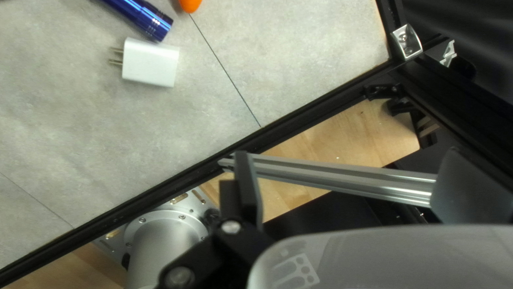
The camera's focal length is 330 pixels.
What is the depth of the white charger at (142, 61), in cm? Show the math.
Real size ≈ 3.9 cm
Edges: (139, 81), (146, 42)
Size in the image = √((146 - 139)² + (81 - 42)²) = 40 px
Depth = focal length × real size / size in the image = 330 × 3.9 / 40 = 32.2 cm
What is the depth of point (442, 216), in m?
0.15
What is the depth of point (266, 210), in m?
0.48
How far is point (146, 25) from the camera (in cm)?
31.0
